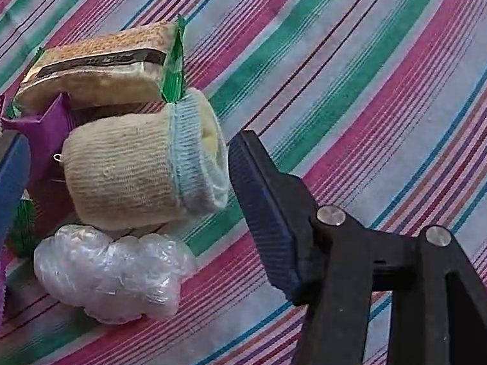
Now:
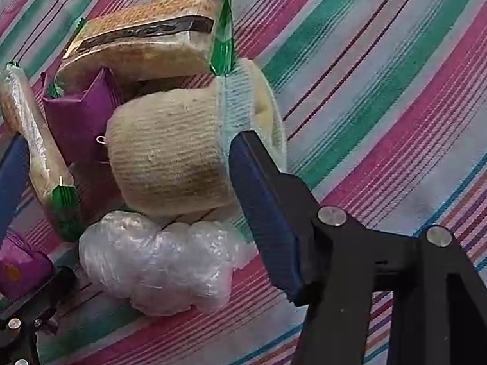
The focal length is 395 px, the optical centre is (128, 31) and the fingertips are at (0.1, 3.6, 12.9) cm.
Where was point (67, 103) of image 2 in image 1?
[25, 123]
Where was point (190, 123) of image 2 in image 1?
[143, 142]
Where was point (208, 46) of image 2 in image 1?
[160, 76]
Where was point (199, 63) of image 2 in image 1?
[151, 91]
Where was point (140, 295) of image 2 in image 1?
[94, 302]
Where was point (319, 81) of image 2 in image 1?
[261, 111]
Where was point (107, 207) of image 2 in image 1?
[60, 222]
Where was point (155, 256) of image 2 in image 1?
[109, 264]
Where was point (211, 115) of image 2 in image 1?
[162, 136]
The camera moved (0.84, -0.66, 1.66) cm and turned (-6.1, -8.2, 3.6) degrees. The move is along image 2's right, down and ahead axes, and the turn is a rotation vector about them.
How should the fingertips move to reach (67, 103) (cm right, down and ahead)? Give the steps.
Match in image 1: (25, 123)
Lens distortion: too large to triangulate
Depth ≈ 19.2 cm
Right of the camera = (x - centre x) * depth / focal length = (67 - 128) * 19.2 / 395 = -3.0 cm
Down from the camera = (y - centre y) * depth / focal length = (103 - 31) * 19.2 / 395 = 3.5 cm
Offset = (right, down, depth) - fingertips = (-3.0, 3.5, 19.2) - (0.1, 3.6, 12.9) = (-3.1, -0.1, 6.3) cm
If I closed now, would that point be between the fingertips? no
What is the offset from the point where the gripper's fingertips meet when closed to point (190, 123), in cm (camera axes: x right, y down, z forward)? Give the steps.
Match in image 1: (143, 142)
Lens distortion: small
Without the rotation = (143, 142) rotated by (6.1, 8.2, -3.6) degrees = (205, 96)
Shift in y = 96 - 123 = -27 px
Pixels from centre = 96 - 31 = 65 px
Depth = (focal length * move down - pixels from centre * move ahead) / shift = (395 * (-0.66) - 65 * 1.66) / (-27) = (-260.7 - 107.9) / (-27) = -368.6 / (-27) = 13.7 cm
Right of the camera = (x - centre x) * depth / focal length = (190 - 128) * 13.7 / 395 = 2.2 cm
Down from the camera = (y - centre y) * depth / focal length = (123 - 31) * 13.7 / 395 = 3.2 cm
Offset = (right, down, depth) - fingertips = (2.2, 3.2, 13.7) - (0.1, 3.6, 12.9) = (2.1, -0.4, 0.8) cm
If I closed now, would that point be between the fingertips? maybe
